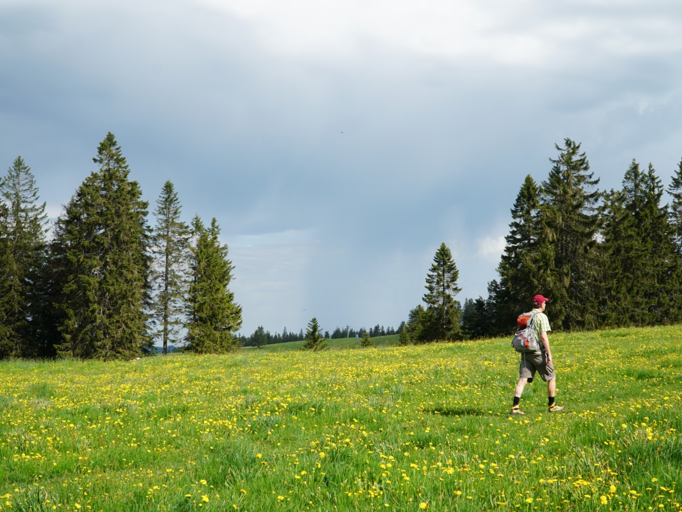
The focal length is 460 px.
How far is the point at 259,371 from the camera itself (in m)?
18.1

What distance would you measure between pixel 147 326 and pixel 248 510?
146 feet

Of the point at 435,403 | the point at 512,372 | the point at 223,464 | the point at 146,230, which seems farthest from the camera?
the point at 146,230

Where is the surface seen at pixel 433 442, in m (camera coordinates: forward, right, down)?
(6.86, 1.39, 2.80)

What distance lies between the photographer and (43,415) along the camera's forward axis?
33.6 ft

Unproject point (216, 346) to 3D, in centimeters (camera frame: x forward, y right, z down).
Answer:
(4831, -1303, 950)

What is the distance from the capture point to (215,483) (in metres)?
5.42

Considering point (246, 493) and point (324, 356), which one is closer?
point (246, 493)

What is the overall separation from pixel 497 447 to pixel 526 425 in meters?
2.01

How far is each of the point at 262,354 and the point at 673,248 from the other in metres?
47.8

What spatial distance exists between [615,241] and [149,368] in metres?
44.9

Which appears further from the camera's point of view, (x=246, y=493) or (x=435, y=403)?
(x=435, y=403)

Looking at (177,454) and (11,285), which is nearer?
(177,454)

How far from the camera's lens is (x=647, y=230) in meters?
49.1

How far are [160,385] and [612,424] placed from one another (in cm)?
1333

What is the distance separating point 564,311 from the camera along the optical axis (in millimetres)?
41561

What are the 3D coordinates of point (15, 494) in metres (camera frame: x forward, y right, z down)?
(5.41, -3.77, 2.77)

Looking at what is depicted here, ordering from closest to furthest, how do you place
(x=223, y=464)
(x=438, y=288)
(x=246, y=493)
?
(x=246, y=493) < (x=223, y=464) < (x=438, y=288)

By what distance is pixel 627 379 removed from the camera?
39.2 feet

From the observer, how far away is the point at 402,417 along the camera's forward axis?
29.4ft

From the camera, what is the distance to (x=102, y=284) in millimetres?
36732

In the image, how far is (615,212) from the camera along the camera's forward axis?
48437 mm

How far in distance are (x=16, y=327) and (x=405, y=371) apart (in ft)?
125
